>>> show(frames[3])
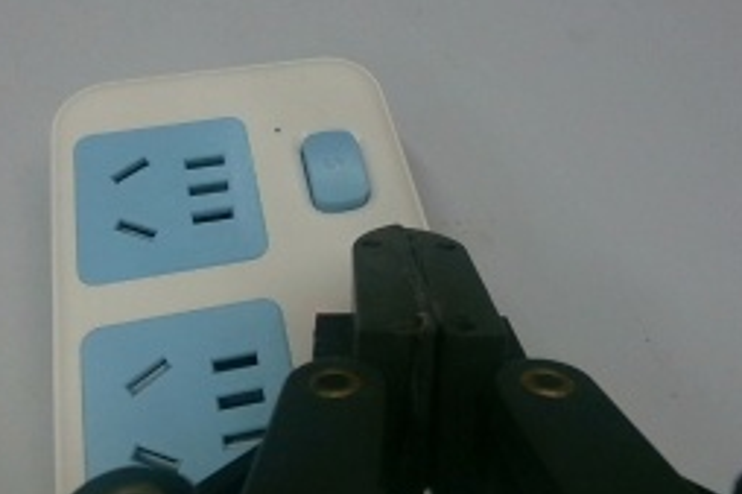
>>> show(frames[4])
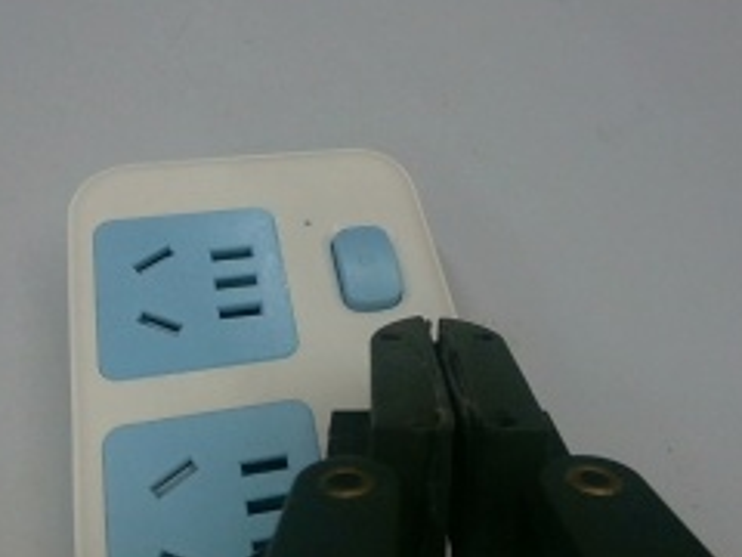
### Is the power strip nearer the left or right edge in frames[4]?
Left.

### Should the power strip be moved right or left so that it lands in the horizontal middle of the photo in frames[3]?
Right.

